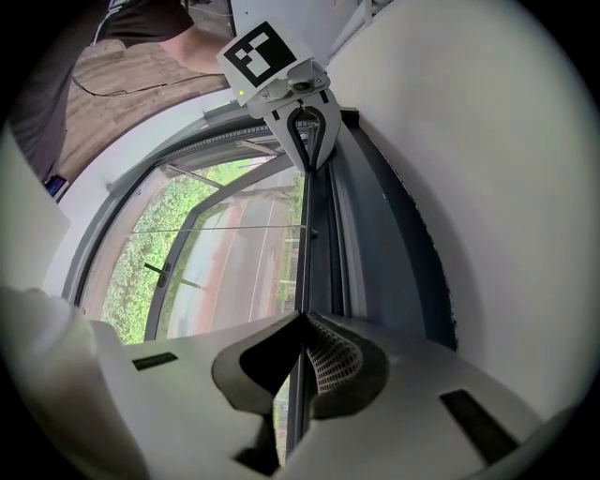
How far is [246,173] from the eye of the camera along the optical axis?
1.665 feet

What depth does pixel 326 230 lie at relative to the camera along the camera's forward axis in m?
0.14

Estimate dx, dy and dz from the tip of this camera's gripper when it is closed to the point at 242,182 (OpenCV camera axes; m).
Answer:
(-0.239, -0.304, 0.424)

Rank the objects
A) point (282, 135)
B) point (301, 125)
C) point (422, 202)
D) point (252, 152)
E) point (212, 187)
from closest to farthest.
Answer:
point (422, 202) < point (282, 135) < point (301, 125) < point (252, 152) < point (212, 187)

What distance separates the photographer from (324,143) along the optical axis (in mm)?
155

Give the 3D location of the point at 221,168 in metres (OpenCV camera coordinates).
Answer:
(-0.345, -0.322, 0.517)

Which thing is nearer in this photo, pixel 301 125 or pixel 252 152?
pixel 301 125

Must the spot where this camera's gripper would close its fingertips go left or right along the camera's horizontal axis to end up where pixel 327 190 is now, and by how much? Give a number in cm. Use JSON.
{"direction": "right", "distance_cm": 3.8}

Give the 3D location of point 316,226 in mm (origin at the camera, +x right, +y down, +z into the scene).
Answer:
(15, -17, 142)

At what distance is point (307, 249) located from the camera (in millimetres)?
132

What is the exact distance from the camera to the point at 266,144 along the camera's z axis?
40.3 centimetres

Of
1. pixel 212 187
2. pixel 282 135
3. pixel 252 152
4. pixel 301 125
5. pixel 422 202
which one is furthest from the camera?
pixel 212 187

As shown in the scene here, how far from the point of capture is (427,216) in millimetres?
108

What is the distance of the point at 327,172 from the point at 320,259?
12.4cm

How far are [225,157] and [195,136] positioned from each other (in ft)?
0.47

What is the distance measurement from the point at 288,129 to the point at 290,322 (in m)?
0.21

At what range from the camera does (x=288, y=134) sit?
6.02 inches

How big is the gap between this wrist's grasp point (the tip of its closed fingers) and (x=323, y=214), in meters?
0.10

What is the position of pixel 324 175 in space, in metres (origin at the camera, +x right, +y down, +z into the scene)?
(0.031, -0.090, 0.178)

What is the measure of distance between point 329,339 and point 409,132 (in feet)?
0.73

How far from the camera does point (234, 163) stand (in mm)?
492

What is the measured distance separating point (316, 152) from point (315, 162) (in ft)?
0.04

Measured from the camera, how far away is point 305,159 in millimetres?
173

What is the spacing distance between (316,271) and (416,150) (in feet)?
0.56

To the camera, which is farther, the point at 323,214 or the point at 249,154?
the point at 249,154

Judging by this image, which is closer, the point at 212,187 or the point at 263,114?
the point at 263,114
